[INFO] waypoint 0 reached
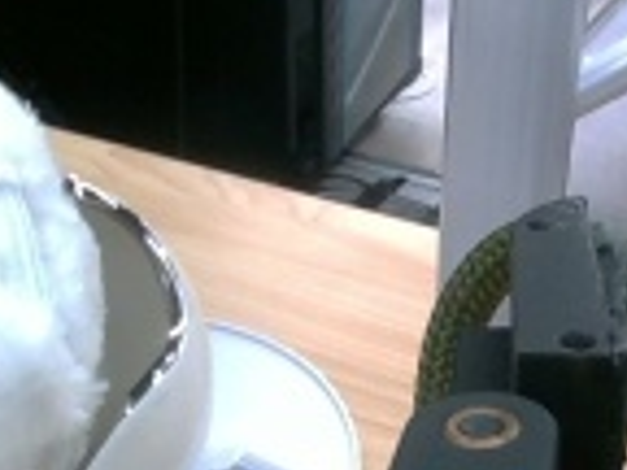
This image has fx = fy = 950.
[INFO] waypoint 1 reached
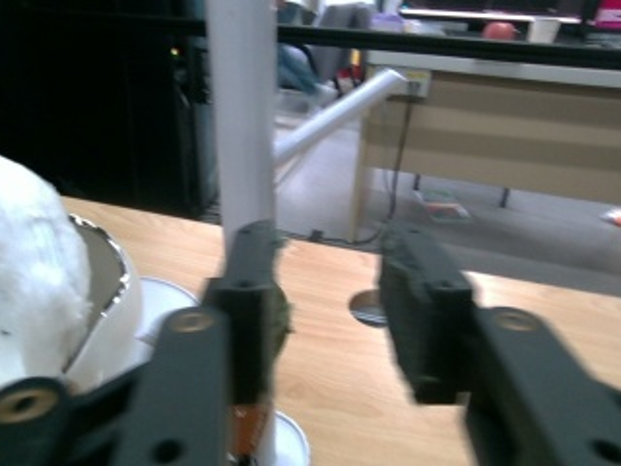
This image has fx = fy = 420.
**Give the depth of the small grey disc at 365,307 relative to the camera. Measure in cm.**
I'd say 37.5 cm.

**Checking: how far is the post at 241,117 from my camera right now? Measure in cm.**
It's about 13.1 cm away.

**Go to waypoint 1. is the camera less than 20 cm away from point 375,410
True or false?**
false

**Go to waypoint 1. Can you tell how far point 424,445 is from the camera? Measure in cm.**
Depth: 26.4 cm.

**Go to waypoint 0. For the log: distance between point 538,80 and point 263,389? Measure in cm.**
~24.6 cm

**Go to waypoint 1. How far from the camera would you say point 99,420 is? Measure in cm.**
Approximately 6.2 cm.

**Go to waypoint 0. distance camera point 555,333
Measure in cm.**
Looks like 7.8 cm.

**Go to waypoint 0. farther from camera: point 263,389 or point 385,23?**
My answer is point 385,23.

